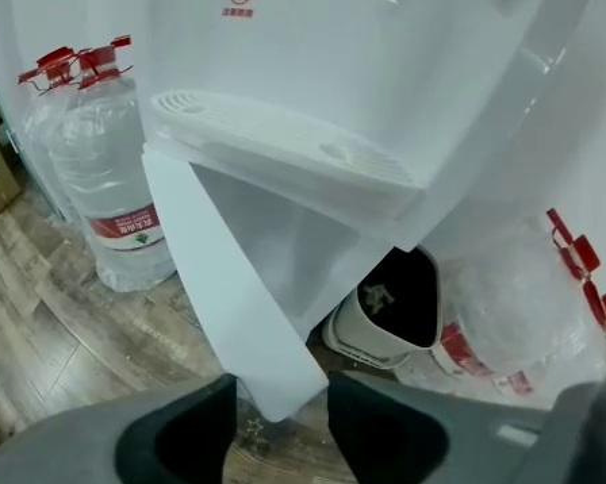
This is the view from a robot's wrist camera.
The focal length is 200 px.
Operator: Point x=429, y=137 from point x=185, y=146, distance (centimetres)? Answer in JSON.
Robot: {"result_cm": 20}
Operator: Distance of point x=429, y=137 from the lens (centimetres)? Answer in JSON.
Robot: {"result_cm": 12}
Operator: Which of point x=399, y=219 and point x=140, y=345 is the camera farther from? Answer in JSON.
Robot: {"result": "point x=140, y=345"}
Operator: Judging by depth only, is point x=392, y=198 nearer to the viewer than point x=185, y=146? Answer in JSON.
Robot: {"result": true}
